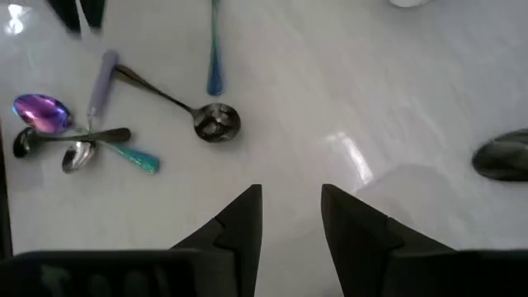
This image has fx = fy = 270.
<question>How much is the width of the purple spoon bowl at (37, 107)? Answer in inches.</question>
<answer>My estimate is 1.6 in.</answer>
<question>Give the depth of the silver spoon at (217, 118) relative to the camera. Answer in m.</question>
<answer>The camera is 0.262 m from the silver spoon at (217, 118).</answer>
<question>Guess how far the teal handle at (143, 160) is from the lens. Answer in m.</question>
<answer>That's 0.294 m.</answer>
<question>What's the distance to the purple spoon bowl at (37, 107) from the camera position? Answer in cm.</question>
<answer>31.5 cm or so.</answer>
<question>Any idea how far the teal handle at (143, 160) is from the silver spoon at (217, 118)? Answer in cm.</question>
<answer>They're about 10.2 cm apart.</answer>
